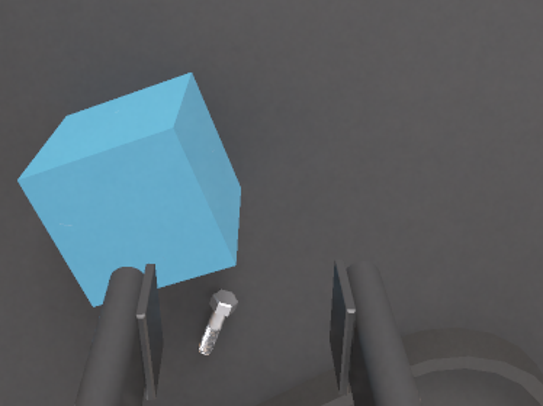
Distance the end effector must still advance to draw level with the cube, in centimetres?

3.4cm.

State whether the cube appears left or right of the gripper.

Left.

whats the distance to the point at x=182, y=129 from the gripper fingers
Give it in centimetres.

4.6cm.

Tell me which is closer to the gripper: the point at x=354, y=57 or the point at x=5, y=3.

The point at x=354, y=57.

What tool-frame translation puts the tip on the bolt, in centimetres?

Left 0.9cm, then down 6.5cm, then forward 6.4cm.

